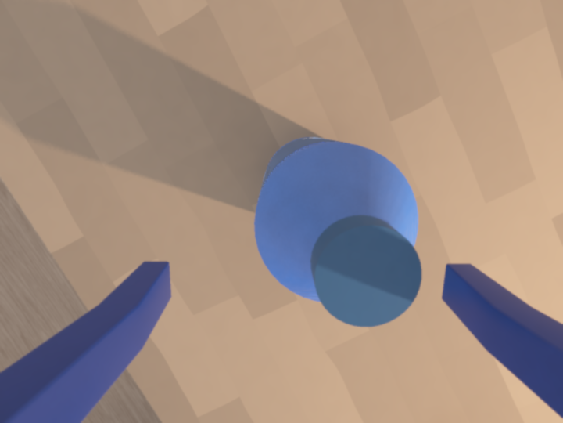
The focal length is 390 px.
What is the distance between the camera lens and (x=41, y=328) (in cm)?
133.8

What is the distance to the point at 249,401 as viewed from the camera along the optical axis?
33.7cm

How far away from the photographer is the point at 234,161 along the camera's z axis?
11.60 inches

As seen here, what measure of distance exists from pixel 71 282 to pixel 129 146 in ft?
0.393

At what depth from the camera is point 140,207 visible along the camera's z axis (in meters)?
0.301

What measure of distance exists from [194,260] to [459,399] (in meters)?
0.257

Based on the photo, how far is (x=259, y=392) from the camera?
1.099 feet

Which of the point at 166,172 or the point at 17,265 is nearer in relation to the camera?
the point at 166,172

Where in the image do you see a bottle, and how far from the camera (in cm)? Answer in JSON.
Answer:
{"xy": [352, 248], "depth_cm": 10.7}

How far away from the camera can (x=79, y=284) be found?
1.027 ft

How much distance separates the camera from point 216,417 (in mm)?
340

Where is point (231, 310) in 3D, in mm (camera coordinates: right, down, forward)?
(-41, 81, 319)

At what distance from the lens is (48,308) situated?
1.323 metres

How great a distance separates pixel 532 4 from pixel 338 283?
0.931 ft

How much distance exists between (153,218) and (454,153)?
23.5 cm

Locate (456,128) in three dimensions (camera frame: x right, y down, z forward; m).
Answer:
(0.130, -0.062, 0.292)

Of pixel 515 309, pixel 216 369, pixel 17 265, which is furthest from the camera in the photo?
pixel 17 265

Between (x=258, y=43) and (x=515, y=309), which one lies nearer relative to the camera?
(x=515, y=309)
